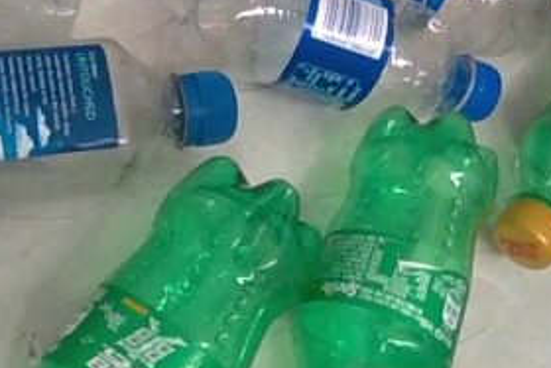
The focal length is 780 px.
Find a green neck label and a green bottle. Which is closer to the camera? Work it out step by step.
Green neck label: at (140, 367), depth: about 23.5 cm
Green bottle: at (386, 298), depth: about 27.5 cm
Depths: 23.5 < 27.5
Answer: green neck label
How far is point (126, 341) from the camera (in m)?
0.239
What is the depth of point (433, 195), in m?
0.307
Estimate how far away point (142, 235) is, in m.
0.315
